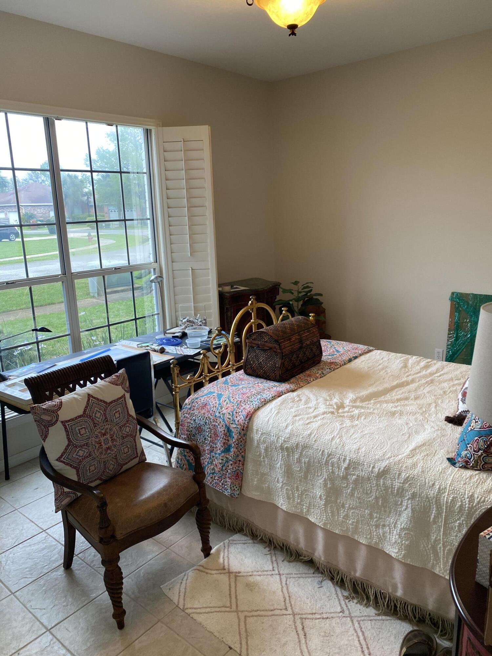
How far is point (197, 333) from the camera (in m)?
3.288
